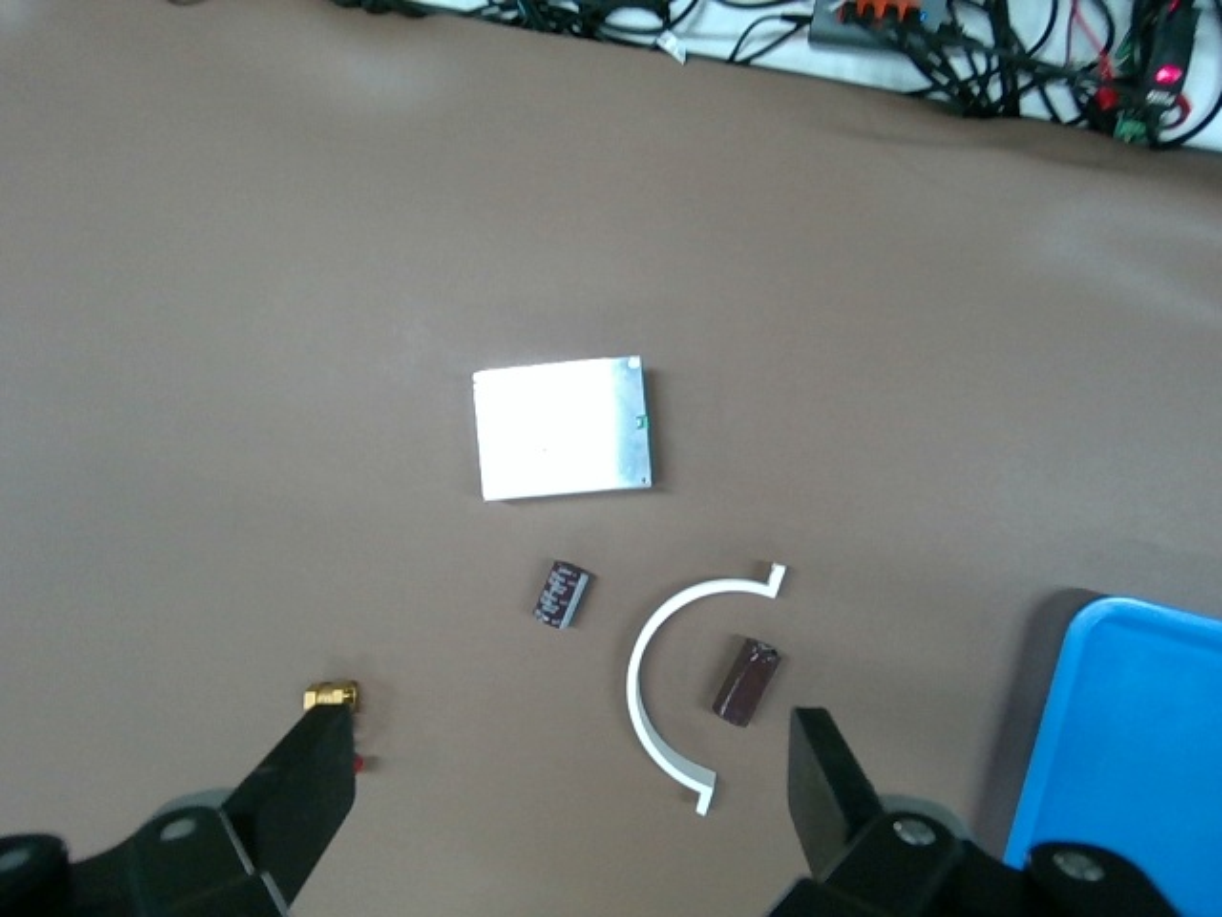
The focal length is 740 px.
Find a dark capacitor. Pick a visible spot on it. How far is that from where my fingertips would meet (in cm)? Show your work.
Where the fingertips would meet: pixel (570, 746), depth ~ 16.4 cm
Dark capacitor: pixel (562, 591), depth ~ 57.0 cm
Ahead = object depth - fingertip depth = 57.0 - 16.4 = 40.6 cm
Right of the fingertips ~ -3.2 cm
Down from the fingertips ~ 3.3 cm
Distance = sqrt(ahead**2 + right**2 + down**2) = sqrt(40.6**2 + (-3.2)**2 + 3.3**2) = 40.9 cm
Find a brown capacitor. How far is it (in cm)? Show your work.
Location: (745, 681)
Edge pixels: (727, 720), (765, 645)
Size in the image = sqrt((765 - 727)**2 + (720 - 645)**2) = 84 px
Real size ~ 6.3 cm
Depth = focal length * real size / size in the image = 740 * 6.3 / 84 = 55.5 cm
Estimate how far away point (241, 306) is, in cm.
63.0
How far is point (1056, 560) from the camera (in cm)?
55.7
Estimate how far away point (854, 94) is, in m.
0.577
